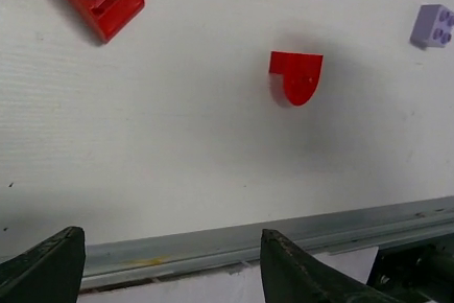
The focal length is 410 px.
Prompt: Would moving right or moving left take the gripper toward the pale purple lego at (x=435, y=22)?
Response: Right

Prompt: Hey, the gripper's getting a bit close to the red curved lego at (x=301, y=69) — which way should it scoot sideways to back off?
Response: Left

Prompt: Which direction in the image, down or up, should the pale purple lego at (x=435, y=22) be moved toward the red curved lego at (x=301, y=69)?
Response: Down

